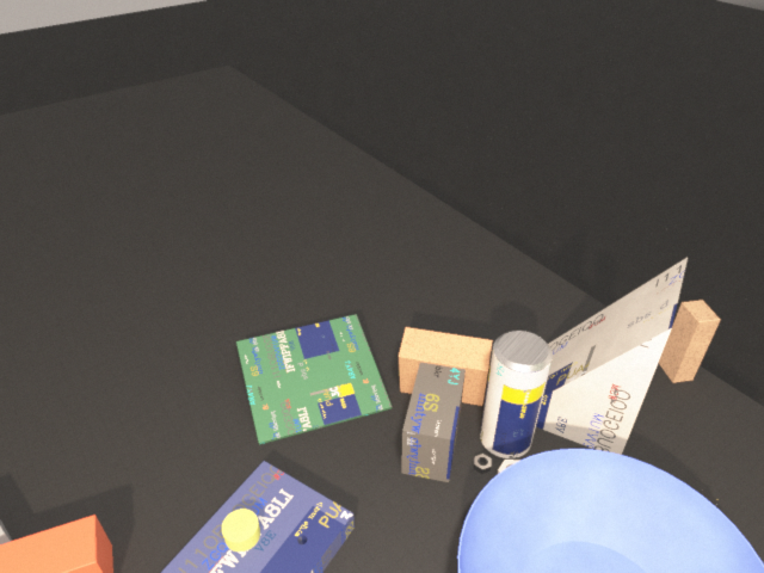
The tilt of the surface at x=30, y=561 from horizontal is 0 deg.
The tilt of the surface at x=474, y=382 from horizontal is 79 deg.
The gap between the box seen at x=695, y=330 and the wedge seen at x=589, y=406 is 0.039 metres.
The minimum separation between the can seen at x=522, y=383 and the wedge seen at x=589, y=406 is 0.005 metres.
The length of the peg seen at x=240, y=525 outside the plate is 0.015 metres.
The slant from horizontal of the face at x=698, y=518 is 65 deg.
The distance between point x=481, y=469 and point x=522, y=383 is 0.112 metres.
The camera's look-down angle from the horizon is 39 deg.
